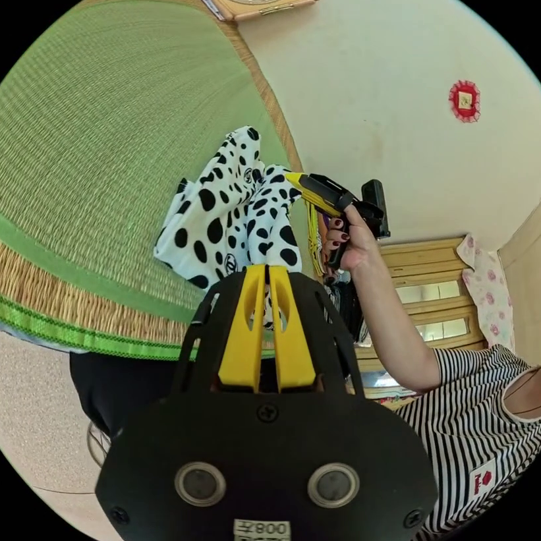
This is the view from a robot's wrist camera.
Estimate how far from the lens the white polka dot short sleeve at column 225, row 228 is. Roughly is fine. Don't use digits. Twenty-three centimetres
10 centimetres — is the spot at pixel column 182, row 290 closer than that to the camera? (yes/no) No
What's the camera depth reading for the spot at pixel column 298, row 334? Roughly is fine. Don't use digits. Eight centimetres
How far into the scene is the spot at pixel column 426, row 298, counting from the camera? Roughly is fine. Don't use digits. One hundred thirty-two centimetres
Is the spot at pixel column 274, row 116 out past 100 centimetres from the camera? (yes/no) No
For the spot at pixel column 393, row 240 and the spot at pixel column 409, row 217, which is farther from the camera? The spot at pixel column 393, row 240
Depth to the spot at pixel column 237, row 325, please. Roughly is fine. Don't use digits. Eight centimetres
Based on this photo, what's the distance between the white polka dot short sleeve at column 225, row 228 and the spot at pixel column 393, row 240? Roughly is fine. Don't use digits. One hundred eighty-six centimetres
